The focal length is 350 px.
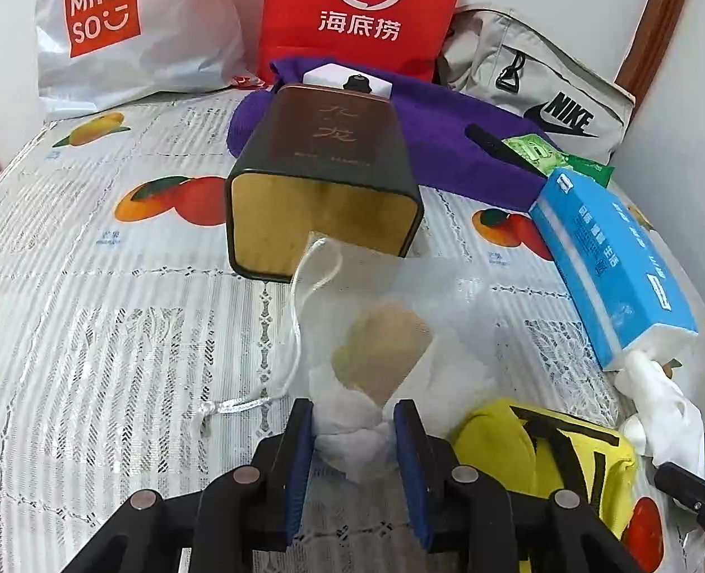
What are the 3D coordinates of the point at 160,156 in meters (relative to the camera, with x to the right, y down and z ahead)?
(-0.147, -0.105, 0.224)

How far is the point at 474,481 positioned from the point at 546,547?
2.5 centimetres

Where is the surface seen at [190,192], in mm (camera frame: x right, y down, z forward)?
(-105, -64, 201)

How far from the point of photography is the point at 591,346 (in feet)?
0.627

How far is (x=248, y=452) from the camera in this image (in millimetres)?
111

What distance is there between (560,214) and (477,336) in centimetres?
14.4

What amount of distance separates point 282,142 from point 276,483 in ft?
0.424

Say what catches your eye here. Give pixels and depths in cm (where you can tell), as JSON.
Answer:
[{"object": "red bag", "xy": [366, 0]}, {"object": "yellow mesh pouch", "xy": [543, 449]}, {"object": "purple towel", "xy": [448, 124], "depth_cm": 36.9}, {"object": "sheer drawstring pouch", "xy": [380, 326], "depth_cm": 14.8}, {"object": "white bag", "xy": [134, 23]}, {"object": "grey Nike bag", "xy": [537, 84], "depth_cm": 36.2}]

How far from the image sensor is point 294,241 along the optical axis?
0.489 ft

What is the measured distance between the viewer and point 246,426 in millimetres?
118

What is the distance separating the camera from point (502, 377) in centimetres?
15.8

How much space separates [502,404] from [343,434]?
0.214 feet

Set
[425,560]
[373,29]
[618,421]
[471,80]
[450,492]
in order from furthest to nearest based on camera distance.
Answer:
1. [471,80]
2. [373,29]
3. [618,421]
4. [425,560]
5. [450,492]

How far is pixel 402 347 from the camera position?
0.136 m

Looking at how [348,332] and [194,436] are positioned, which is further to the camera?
[348,332]

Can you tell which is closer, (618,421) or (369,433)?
(369,433)

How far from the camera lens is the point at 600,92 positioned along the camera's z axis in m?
0.373

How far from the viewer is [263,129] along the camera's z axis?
14.7 cm
